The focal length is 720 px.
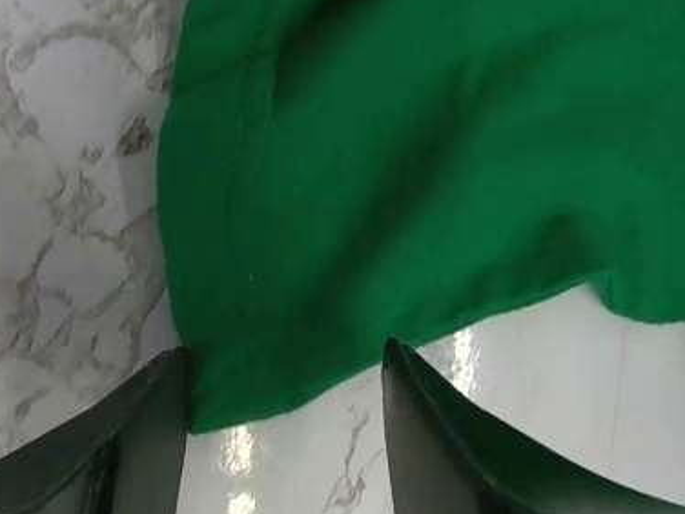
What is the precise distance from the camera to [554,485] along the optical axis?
0.08 m

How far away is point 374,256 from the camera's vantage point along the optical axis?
0.16 m

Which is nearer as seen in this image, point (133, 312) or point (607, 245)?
point (133, 312)

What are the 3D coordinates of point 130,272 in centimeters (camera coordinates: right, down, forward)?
(-4.3, 0.3, 14.2)

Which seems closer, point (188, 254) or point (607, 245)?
point (188, 254)

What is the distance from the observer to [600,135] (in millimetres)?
177

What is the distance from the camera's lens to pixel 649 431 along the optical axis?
213 millimetres

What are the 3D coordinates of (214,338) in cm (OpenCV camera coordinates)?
(-2.7, 1.7, 14.8)

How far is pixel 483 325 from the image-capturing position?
0.18 m

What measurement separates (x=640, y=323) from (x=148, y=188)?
14.0 cm

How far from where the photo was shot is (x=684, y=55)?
183 millimetres

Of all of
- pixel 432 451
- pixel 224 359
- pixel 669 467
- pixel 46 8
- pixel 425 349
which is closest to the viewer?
pixel 432 451

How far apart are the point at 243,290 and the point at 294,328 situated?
0.58 inches

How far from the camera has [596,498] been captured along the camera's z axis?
74mm

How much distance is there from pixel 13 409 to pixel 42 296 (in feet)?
0.08

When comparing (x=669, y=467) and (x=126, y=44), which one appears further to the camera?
(x=669, y=467)

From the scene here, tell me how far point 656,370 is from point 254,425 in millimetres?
120

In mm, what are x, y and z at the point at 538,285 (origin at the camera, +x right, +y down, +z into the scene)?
(47, 7, 175)

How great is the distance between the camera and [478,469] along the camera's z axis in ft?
0.28

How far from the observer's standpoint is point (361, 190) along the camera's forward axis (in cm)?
15.6

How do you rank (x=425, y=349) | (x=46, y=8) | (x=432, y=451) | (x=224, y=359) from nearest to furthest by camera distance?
(x=432, y=451) < (x=46, y=8) < (x=224, y=359) < (x=425, y=349)

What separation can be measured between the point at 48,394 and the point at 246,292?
45 mm

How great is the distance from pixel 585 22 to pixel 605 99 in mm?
19
